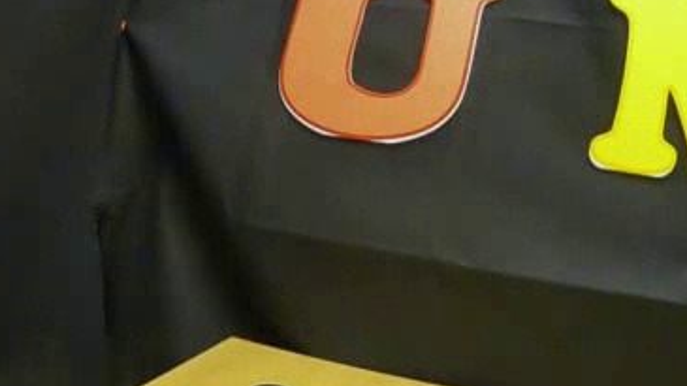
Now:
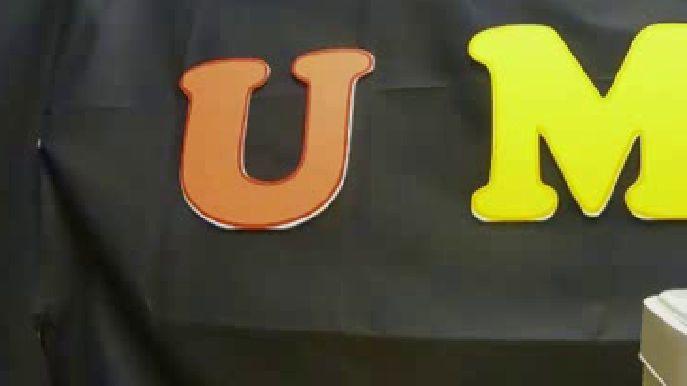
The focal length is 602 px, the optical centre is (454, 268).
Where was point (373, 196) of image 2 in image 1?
[488, 124]
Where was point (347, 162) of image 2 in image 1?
[464, 86]
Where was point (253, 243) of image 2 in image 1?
[351, 154]
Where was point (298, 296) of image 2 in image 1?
[392, 219]
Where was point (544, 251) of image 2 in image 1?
[654, 208]
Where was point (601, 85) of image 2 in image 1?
out of view
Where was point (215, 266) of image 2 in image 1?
[305, 172]
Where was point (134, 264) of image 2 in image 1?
[215, 166]
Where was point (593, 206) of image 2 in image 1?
out of view
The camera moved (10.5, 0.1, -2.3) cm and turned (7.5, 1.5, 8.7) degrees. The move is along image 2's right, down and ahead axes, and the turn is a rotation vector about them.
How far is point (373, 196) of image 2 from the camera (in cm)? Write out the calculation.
Match in image 1: (488, 124)
Lens distortion: too large to triangulate
Estimated depth ~ 76.5 cm
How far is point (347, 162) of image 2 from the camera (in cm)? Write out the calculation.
Match in image 1: (464, 86)
Lens distortion: too large to triangulate
Estimated depth ~ 76.6 cm
